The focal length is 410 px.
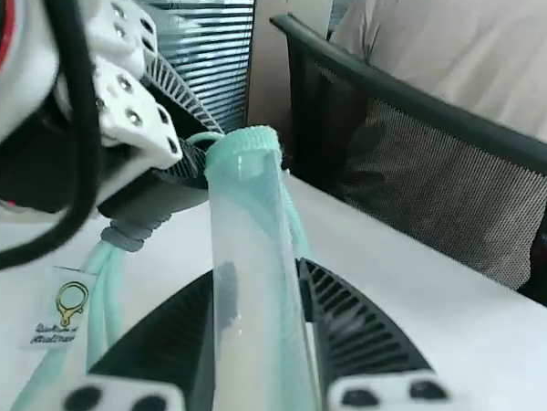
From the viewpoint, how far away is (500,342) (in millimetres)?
462

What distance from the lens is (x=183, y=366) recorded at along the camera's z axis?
90 mm

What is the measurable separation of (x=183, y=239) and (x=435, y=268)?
1.113ft

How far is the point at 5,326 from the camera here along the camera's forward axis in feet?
1.18

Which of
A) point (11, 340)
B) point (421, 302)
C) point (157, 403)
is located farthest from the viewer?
point (421, 302)

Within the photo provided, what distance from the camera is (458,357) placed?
1.421ft

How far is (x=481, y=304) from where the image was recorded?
516 millimetres

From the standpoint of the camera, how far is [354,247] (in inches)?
22.60

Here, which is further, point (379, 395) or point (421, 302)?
point (421, 302)

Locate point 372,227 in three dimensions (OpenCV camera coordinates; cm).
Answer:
(15.1, 3.4, 63.3)

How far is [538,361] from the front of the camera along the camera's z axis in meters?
0.45

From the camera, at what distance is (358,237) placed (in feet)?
1.98

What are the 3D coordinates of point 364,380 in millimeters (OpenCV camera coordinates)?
(18, 34, 82)

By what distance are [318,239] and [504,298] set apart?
0.809 ft

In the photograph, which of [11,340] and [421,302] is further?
[421,302]

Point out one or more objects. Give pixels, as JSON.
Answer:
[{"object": "paper tag", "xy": [64, 313]}, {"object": "dark chair", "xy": [442, 181]}]

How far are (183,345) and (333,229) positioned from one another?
52.4 cm

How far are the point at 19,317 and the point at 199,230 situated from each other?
0.737 feet
